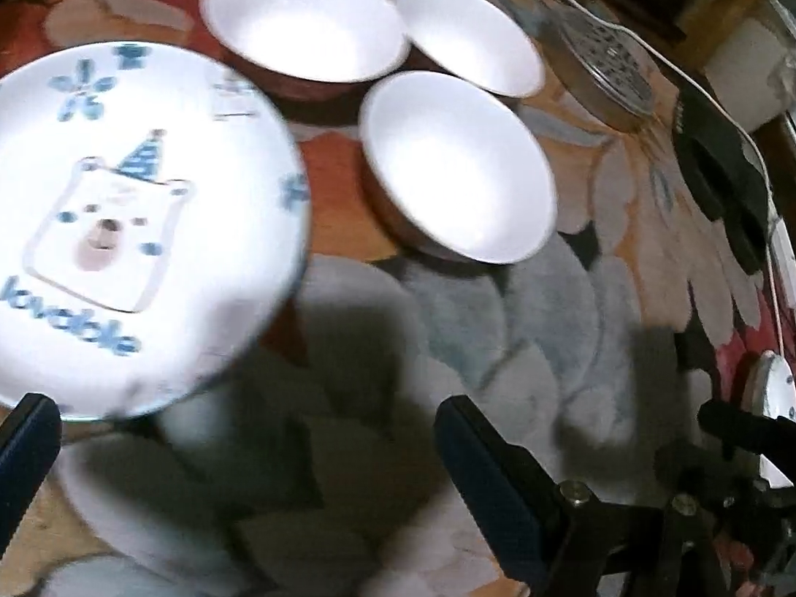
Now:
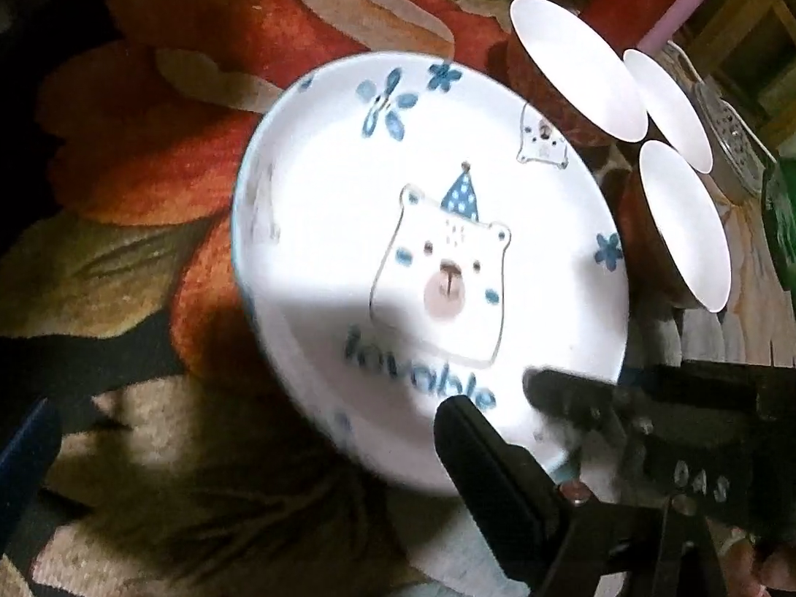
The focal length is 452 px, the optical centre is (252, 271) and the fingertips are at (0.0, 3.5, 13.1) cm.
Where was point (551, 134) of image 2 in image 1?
[240, 86]
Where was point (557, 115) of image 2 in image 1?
[255, 69]
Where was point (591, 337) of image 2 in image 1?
[252, 281]
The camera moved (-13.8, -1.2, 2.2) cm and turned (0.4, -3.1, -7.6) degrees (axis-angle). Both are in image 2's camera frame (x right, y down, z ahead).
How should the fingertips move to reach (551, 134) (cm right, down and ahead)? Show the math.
Same point in image 1: (240, 86)
Lens distortion: too large to triangulate
Depth by eye ≈ 18.6 cm
Right of the camera ≈ 15.3 cm
Down from the camera ≈ -7.0 cm
From the fingertips = (right, down, depth) - fingertips = (15.3, -7.0, 18.6) - (0.0, 3.5, 13.1) = (15.3, -10.5, 5.5) cm
Would closing now pinch that exact spot? no
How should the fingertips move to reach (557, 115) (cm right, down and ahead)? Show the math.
Same point in image 1: (255, 69)
Lens distortion: too large to triangulate
Depth by eye ≈ 19.2 cm
Right of the camera ≈ 16.4 cm
Down from the camera ≈ -8.4 cm
From the fingertips = (right, down, depth) - fingertips = (16.4, -8.4, 19.2) - (0.0, 3.5, 13.1) = (16.4, -11.9, 6.1) cm
Would closing now pinch that exact spot? no
